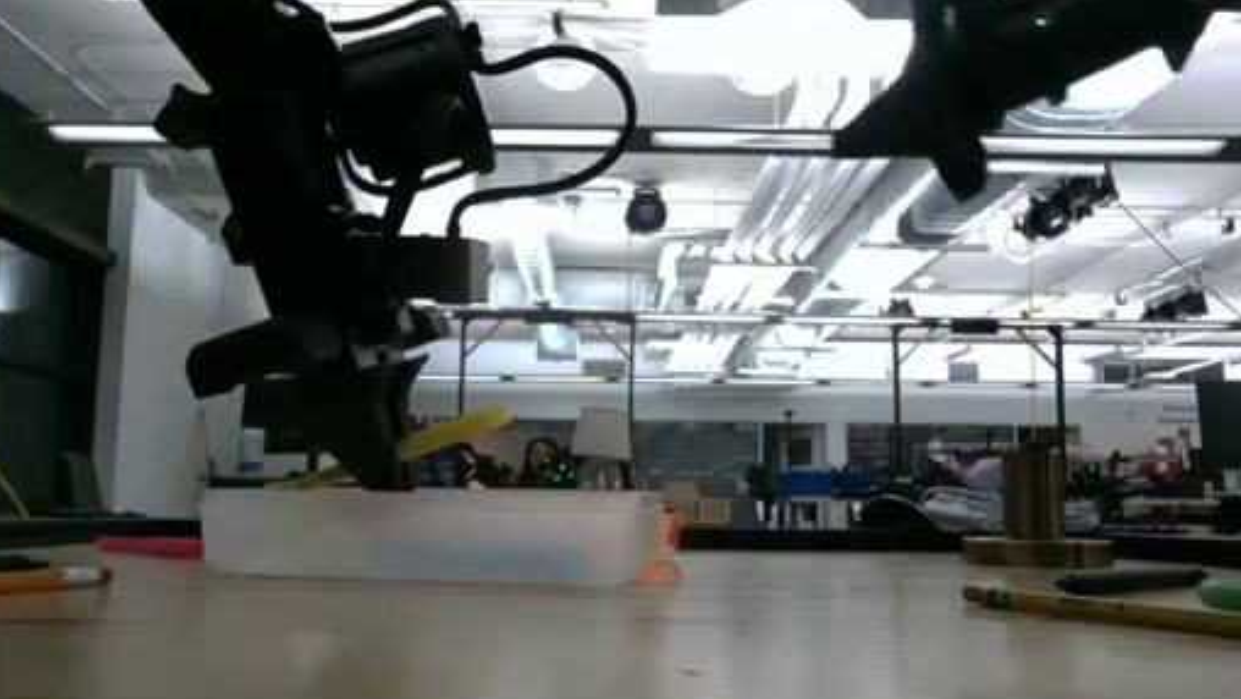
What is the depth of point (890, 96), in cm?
53.1
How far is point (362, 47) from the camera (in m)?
0.391
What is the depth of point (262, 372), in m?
0.313
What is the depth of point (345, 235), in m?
0.369
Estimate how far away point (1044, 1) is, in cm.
49.9
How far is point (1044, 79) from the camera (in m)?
0.502
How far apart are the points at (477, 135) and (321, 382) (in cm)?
14.2
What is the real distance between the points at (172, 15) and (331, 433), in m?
0.204
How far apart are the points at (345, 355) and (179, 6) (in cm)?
18.2
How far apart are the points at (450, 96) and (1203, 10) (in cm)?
45.1
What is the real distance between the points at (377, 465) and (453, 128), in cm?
16.7
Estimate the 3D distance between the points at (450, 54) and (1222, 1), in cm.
47.3
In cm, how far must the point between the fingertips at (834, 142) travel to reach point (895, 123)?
4.3
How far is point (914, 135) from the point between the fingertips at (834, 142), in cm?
5.2
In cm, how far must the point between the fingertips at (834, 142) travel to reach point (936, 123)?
6.6
